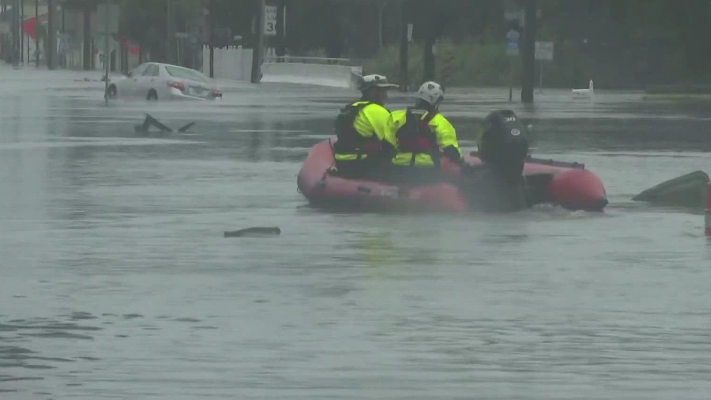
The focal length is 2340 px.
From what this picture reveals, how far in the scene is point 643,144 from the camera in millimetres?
38248

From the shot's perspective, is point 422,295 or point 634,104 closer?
point 422,295

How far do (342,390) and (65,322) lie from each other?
3171 mm

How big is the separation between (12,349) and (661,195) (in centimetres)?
1304

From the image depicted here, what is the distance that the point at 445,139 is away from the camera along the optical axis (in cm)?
2204

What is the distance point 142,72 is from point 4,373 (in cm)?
5613

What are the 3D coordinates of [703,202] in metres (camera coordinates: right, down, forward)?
(3.56, 0.02, 23.93)

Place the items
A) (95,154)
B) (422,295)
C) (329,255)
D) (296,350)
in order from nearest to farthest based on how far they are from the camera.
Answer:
(296,350), (422,295), (329,255), (95,154)

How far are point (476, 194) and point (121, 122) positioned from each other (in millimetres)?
26639

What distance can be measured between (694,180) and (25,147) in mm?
14002

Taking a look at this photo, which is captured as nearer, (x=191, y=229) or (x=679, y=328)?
(x=679, y=328)

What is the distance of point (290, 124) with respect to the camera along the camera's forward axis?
46.6 metres

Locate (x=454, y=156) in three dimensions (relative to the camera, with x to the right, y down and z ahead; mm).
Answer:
(933, -410, 22102)

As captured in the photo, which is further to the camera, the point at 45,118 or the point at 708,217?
the point at 45,118

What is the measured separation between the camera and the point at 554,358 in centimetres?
1192

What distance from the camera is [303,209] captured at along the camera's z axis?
2285 cm

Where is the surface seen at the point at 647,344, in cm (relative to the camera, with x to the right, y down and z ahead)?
(156, 77, 1250)

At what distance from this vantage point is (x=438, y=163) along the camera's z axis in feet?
72.0

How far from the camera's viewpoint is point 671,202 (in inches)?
948

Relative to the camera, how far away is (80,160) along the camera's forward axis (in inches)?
1264

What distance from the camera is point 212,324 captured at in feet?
43.9

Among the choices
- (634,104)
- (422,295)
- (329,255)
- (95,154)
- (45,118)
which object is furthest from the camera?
(634,104)

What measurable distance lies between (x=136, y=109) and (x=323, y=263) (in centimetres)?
4071
